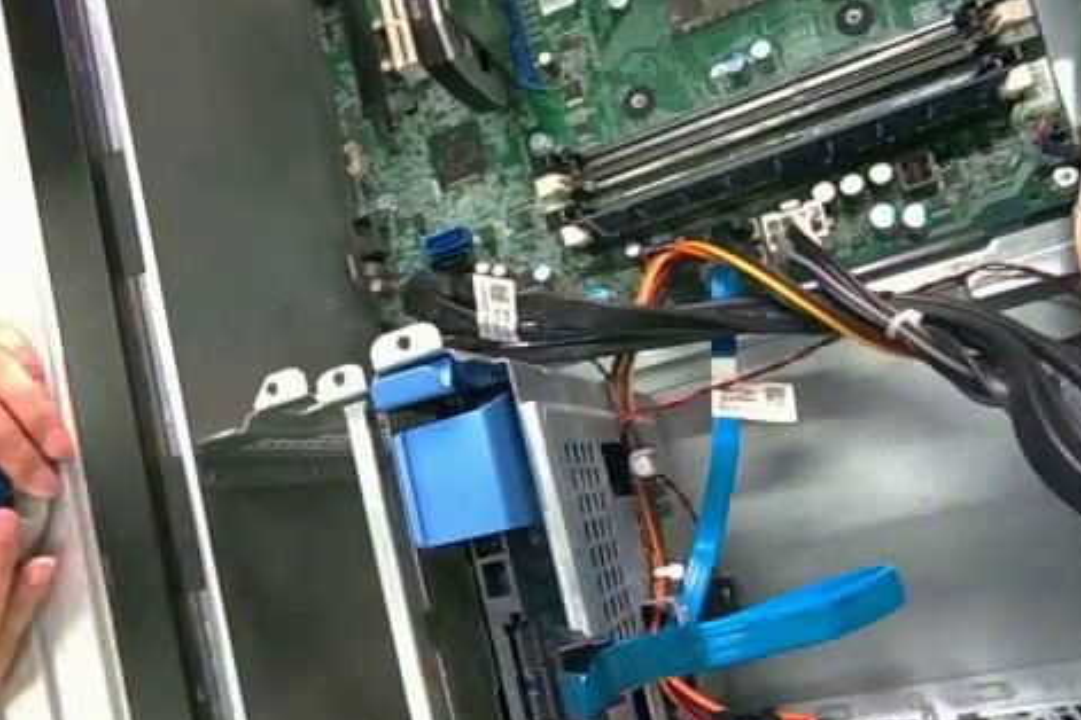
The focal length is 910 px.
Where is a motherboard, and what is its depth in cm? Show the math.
Location: (593, 65)
Opposite edges: (335, 97), (1031, 22)
Span in the image = sqrt((1031 - 335)^2 + (97 - 22)^2) = 700 px
True span: about 25.0 cm
Depth = focal length * true span / span in the image = 910 * 25.0 / 700 = 32.5 cm
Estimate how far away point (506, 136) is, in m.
0.346
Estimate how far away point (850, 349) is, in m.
0.315
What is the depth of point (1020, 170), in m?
0.281
